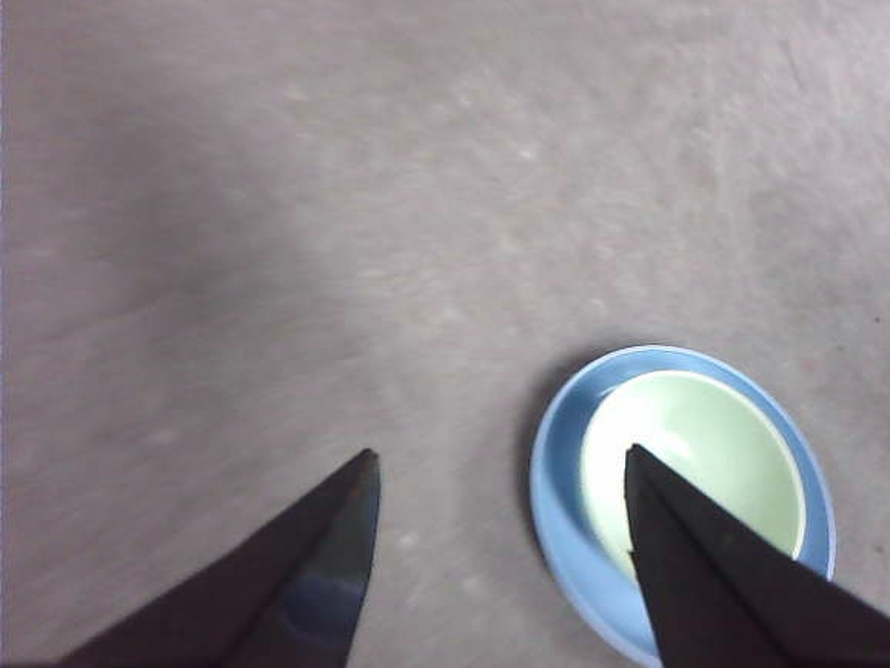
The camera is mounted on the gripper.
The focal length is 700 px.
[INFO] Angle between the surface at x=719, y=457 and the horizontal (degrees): 69
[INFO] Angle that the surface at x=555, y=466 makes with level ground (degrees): 28
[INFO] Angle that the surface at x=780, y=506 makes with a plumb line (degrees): 25
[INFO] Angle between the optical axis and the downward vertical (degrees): 26
